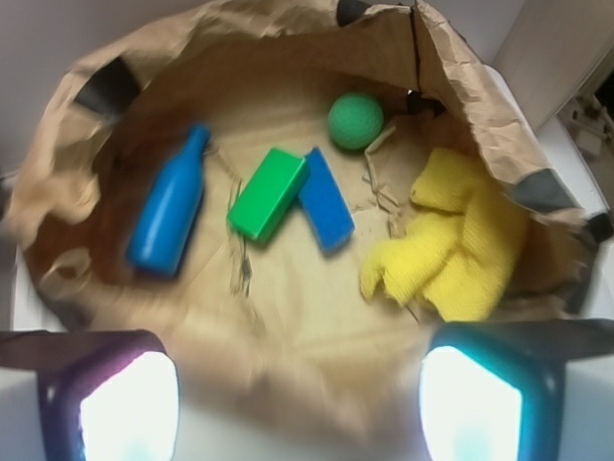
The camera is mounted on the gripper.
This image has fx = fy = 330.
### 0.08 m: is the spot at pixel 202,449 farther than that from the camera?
yes

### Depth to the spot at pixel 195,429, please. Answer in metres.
Roughly 0.192 m.

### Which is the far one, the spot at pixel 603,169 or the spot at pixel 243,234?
The spot at pixel 603,169.

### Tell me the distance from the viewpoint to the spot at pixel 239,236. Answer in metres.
Looks like 0.234 m.

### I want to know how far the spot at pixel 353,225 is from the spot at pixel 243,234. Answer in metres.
About 0.074 m.

